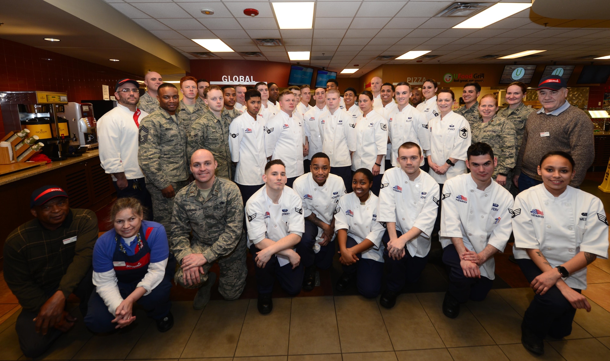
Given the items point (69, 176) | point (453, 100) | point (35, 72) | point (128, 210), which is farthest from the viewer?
point (35, 72)

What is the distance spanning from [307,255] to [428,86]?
3.36 metres

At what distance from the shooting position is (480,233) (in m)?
2.44

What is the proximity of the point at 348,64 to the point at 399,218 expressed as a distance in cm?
871

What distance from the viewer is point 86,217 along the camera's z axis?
229 cm

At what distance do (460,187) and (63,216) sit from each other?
124 inches

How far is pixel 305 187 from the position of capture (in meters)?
3.10

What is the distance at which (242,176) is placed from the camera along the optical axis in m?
3.54

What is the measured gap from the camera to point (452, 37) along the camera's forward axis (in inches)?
257

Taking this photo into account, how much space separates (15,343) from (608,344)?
4.29 meters

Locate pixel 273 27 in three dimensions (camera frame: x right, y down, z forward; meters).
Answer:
(-0.60, -2.95, 5.62)

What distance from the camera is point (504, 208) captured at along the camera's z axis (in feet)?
7.81

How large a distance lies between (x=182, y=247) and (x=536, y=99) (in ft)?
41.8

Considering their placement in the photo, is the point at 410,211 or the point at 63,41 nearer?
the point at 410,211

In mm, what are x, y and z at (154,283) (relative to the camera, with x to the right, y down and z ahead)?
(-1114, 766, 2154)

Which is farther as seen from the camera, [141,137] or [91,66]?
[91,66]

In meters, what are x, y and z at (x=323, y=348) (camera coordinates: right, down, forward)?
(0.13, 1.18, 2.04)

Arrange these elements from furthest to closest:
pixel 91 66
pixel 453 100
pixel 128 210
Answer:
pixel 91 66 → pixel 453 100 → pixel 128 210

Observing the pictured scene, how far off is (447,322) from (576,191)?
136 cm

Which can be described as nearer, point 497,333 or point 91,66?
point 497,333

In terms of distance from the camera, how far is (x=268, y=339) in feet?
7.00

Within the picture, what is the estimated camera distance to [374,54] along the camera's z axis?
841 cm

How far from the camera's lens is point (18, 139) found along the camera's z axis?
390cm
